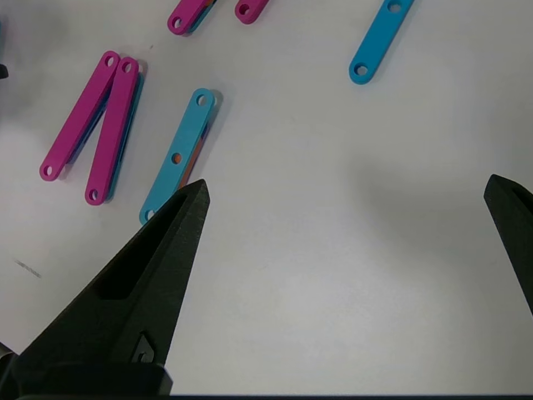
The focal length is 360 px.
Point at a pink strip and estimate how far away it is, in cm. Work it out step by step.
Pixel: (92, 95)
Edge pixels: (45, 180), (116, 53)
Span in pixels = √((116 - 45)² + (180 - 53)²) = 145 px
Real span ≈ 13.0 cm
Depth = focal length × real span / span in pixels = 360 × 13.0 / 145 = 32.3 cm
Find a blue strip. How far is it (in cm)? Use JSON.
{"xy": [381, 43], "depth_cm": 25.5}
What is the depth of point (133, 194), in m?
0.307
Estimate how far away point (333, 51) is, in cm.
27.2
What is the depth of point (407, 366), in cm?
23.8
